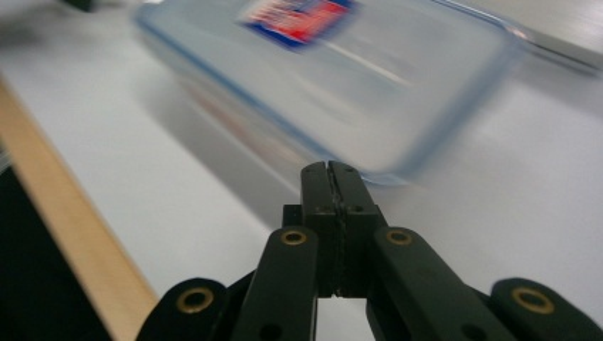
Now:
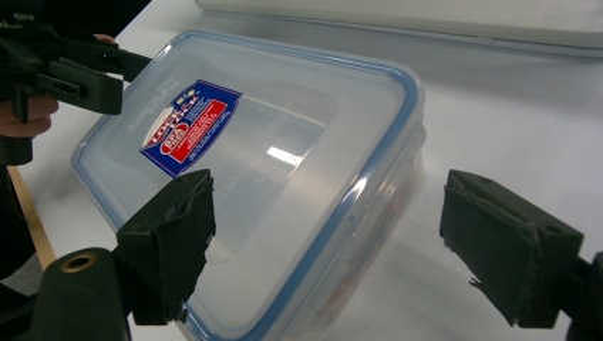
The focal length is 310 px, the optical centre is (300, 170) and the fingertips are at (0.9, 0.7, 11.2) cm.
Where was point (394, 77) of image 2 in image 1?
[497, 25]
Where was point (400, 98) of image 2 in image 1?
[503, 39]
